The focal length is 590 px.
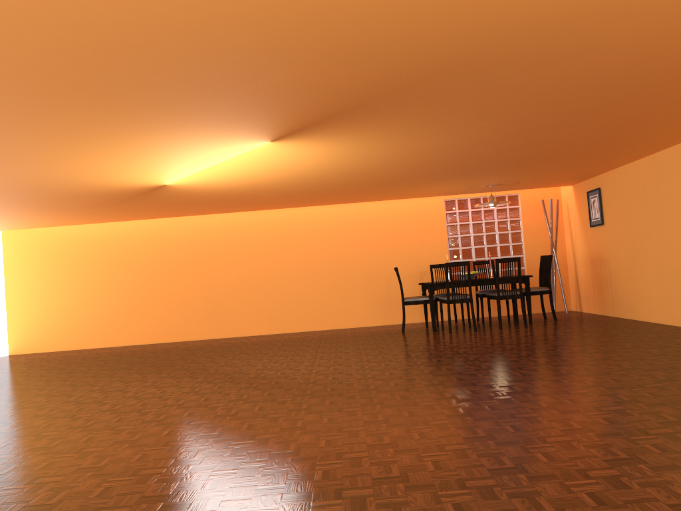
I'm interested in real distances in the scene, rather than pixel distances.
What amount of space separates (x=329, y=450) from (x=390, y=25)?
5.82 feet

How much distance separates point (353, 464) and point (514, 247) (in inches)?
260

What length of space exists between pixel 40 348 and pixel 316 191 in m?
4.76

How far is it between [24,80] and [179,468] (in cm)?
182

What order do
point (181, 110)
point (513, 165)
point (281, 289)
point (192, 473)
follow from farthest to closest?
1. point (281, 289)
2. point (513, 165)
3. point (181, 110)
4. point (192, 473)

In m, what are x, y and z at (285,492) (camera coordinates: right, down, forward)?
(-0.19, 0.83, 2.07)

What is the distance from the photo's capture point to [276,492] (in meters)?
2.08

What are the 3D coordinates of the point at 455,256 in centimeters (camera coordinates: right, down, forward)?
(163, 1, 839)

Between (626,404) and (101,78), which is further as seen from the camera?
(626,404)

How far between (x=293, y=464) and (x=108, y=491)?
2.32 feet

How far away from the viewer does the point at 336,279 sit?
8368 mm

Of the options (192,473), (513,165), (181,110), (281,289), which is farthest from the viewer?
(281,289)

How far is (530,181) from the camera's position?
23.8 feet

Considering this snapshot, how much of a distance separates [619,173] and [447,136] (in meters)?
3.27

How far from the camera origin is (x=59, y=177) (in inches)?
187

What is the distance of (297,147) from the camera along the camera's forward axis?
4.35 metres

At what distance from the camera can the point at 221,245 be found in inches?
330

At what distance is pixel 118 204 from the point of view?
6.45 meters

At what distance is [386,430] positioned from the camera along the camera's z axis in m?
2.77

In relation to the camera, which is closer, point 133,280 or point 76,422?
point 76,422

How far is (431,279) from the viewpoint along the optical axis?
786 cm

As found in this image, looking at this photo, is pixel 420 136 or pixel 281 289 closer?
pixel 420 136

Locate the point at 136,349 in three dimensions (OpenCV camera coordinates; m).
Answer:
(-2.67, 1.23, 7.69)
